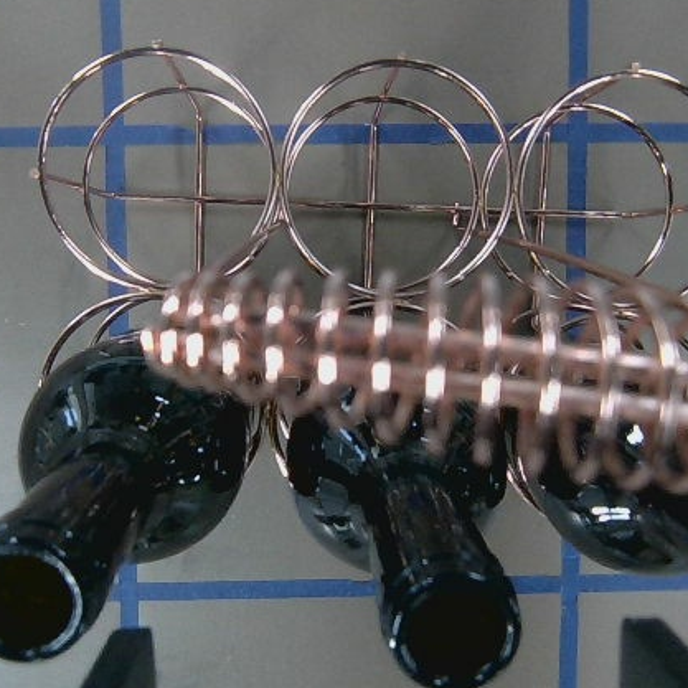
Quick check: fingertips to the bottle @ (132, 461), along the approach axis, how far? (in m) Number only.
0.035
Aligning with the bottle @ (132, 461). Lateral correction? Vertical correction? (in m) Number only. Use signs: + is left and up.
(+0.061, +0.030)
